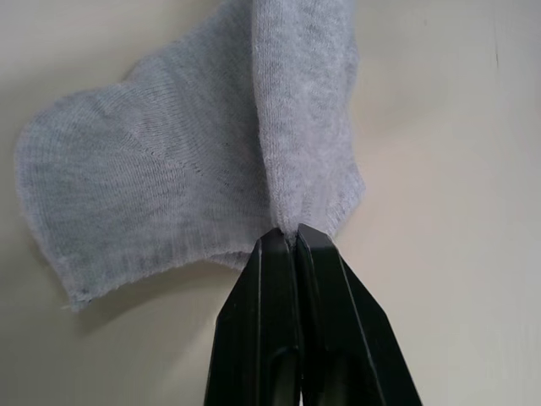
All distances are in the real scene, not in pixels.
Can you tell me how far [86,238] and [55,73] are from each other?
0.05m

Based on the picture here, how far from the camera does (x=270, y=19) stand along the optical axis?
0.11 meters

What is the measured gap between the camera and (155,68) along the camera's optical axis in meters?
0.11

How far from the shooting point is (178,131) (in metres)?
0.12

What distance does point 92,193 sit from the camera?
98 mm

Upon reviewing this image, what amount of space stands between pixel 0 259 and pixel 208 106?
0.251 feet

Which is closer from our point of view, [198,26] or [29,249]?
[29,249]

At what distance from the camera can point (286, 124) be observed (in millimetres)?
104

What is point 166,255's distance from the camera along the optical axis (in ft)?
0.34

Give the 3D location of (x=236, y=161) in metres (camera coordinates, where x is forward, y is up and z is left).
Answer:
(0.118, 0.014, 0.012)

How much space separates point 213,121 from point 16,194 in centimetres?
6.3

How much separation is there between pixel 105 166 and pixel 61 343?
51 millimetres

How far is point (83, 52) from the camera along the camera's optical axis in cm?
10.5

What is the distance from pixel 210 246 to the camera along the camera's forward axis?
0.11 metres

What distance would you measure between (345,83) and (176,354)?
0.426 feet

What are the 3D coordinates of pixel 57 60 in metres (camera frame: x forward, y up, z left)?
(0.100, 0.044, 0.066)

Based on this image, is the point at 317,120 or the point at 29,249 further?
the point at 317,120

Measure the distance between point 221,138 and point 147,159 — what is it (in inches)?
1.04

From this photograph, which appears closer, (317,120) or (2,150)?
(2,150)

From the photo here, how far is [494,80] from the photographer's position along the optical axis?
29.2cm

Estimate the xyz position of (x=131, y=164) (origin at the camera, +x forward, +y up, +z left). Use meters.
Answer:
(0.106, 0.012, 0.045)
